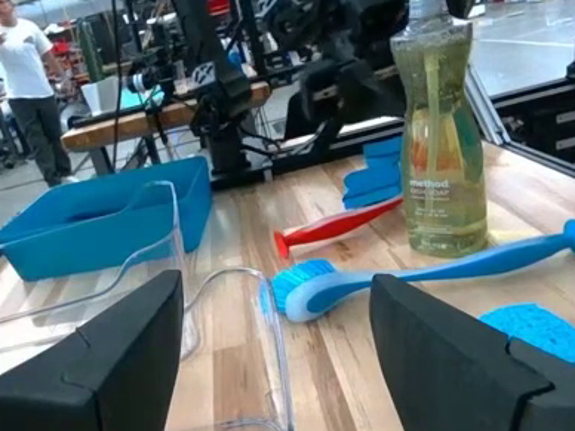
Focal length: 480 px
> I need to know which is nearer the camera, the soap bottle at [442, 128] or pixel [74, 194].
[A] pixel [74, 194] [B] the soap bottle at [442, 128]
B
> I need to know which is nearer the camera, pixel [171, 277] or pixel [429, 249].
[A] pixel [171, 277] [B] pixel [429, 249]
A
> I need to know which is nearer the camera, the teal brush at [431, 270] or pixel [574, 89].
[A] pixel [574, 89] [B] the teal brush at [431, 270]
B
> I need to know which is nearer the camera, pixel [52, 362] or pixel [439, 134].
[A] pixel [52, 362] [B] pixel [439, 134]
A
> Let me check the distance from pixel [74, 194] to the teal brush at [431, 270].
[A] 1.100 m [B] 3.879 m [C] 2.065 m [D] 0.586 m
D
> Could you estimate how far pixel [308, 295] is from the camera?
[A] 0.403 m [B] 0.210 m
A
